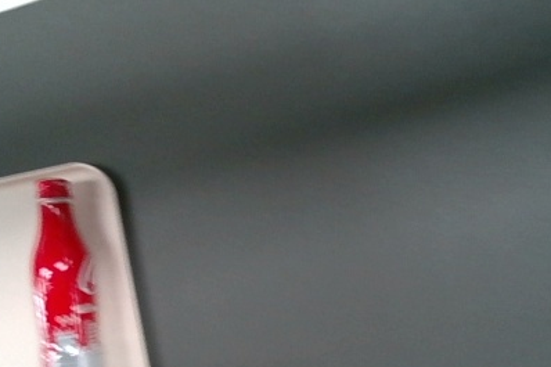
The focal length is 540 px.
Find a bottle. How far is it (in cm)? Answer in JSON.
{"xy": [64, 285], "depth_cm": 46.5}
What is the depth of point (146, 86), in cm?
49.0
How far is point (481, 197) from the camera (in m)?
0.47
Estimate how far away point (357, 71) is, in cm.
47.5
